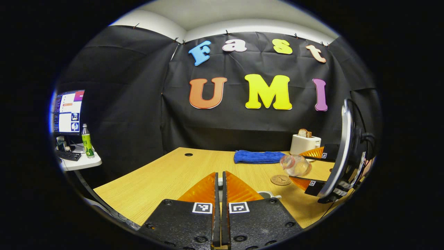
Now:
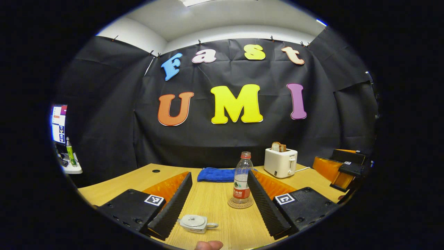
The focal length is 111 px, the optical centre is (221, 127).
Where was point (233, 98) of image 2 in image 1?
[266, 86]
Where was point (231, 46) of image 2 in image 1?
[259, 39]
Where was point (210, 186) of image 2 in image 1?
[248, 167]
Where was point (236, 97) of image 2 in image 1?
[268, 85]
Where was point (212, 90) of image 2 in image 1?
[246, 77]
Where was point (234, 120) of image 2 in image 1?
[267, 106]
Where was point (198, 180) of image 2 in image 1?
[235, 162]
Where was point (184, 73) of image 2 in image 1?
[215, 59]
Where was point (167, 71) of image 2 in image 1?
[195, 57]
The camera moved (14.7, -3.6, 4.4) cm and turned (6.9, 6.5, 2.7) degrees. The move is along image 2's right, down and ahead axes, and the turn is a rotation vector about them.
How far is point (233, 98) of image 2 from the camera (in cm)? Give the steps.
Same point in image 1: (266, 86)
Lens distortion: too large to triangulate
Depth by eye ≈ 74.3 cm
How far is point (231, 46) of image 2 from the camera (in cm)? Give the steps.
Same point in image 1: (259, 39)
Lens distortion: too large to triangulate
Depth by eye ≈ 80.5 cm
